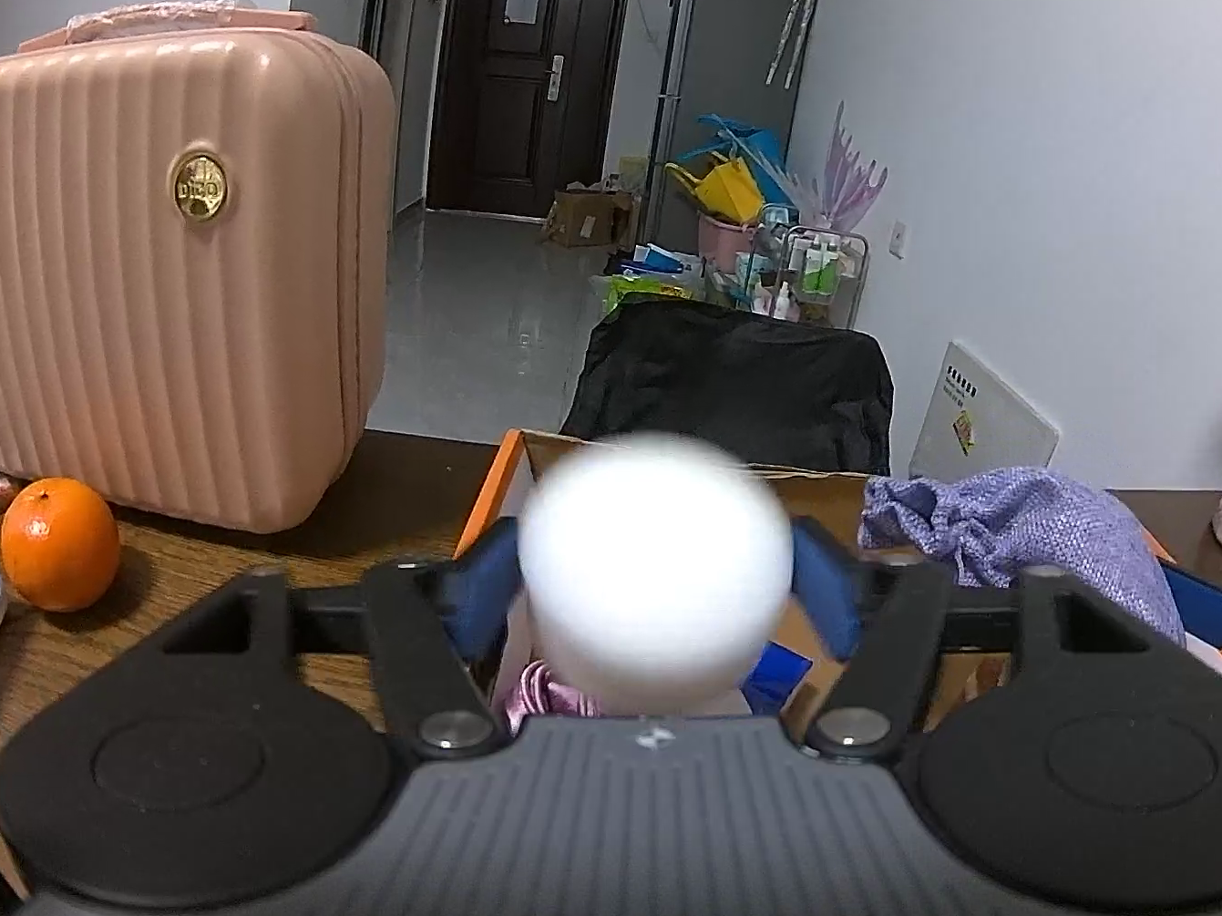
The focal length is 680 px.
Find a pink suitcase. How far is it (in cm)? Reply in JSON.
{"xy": [161, 190], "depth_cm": 21.3}
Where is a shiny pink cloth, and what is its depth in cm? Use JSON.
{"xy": [536, 693], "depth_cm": 20.0}
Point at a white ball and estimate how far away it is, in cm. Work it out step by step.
Location: (652, 549)
Edge pixels: (523, 575), (791, 575)
Size in the image = 791 - 523 = 268 px
True size ≈ 5.1 cm
Depth = focal length × true size / size in the image = 680 × 5.1 / 268 = 12.9 cm
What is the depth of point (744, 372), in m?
1.106
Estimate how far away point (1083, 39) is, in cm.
94.3
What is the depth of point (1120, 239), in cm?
88.4
